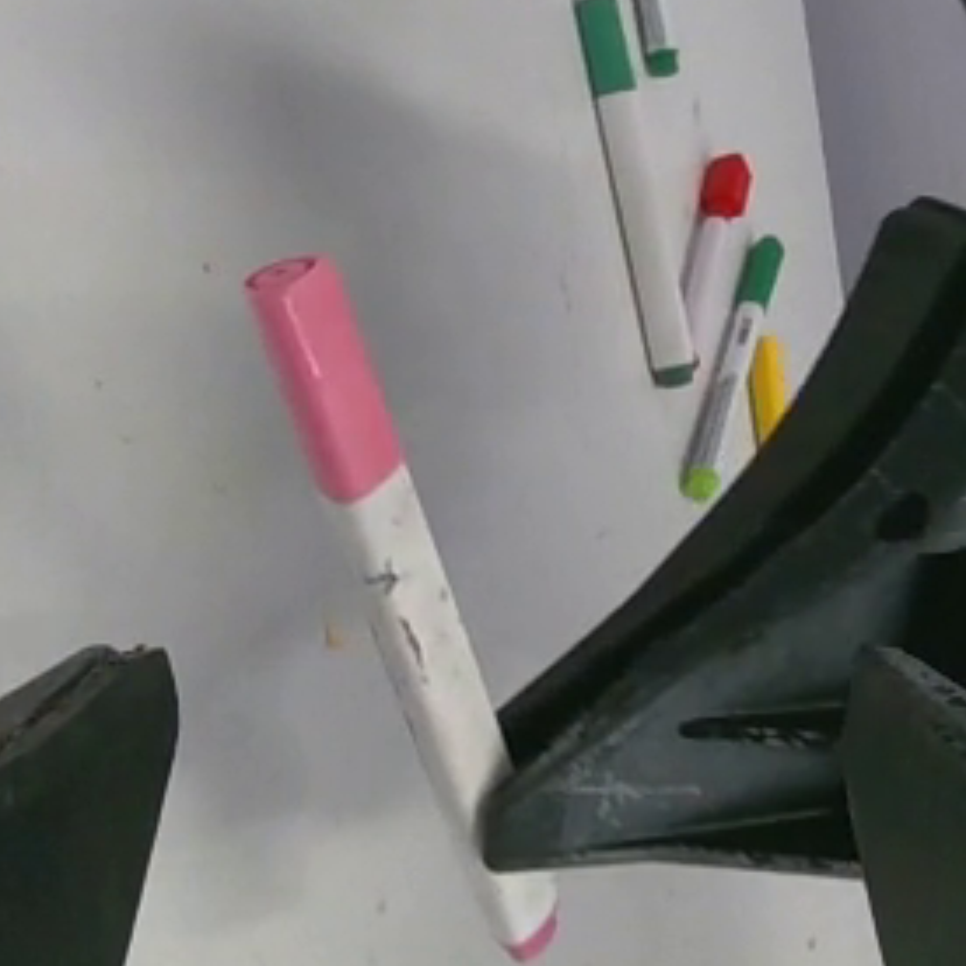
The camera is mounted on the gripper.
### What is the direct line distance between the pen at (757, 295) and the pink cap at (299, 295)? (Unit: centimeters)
36.3 cm

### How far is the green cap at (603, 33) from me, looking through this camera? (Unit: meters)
0.416 m

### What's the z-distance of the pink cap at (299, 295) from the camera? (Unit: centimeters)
16.8 cm

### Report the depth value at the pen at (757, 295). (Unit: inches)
19.9 in

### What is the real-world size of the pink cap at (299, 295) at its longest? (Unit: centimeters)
3.1 cm

